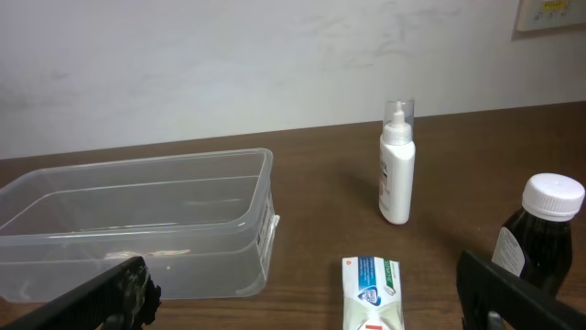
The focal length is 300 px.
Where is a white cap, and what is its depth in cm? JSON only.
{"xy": [554, 192], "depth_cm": 19.2}
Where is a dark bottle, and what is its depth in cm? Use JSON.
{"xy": [534, 243], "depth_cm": 21.0}
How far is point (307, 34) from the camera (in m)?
0.537
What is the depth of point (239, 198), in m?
0.380
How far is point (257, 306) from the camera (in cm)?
27.6
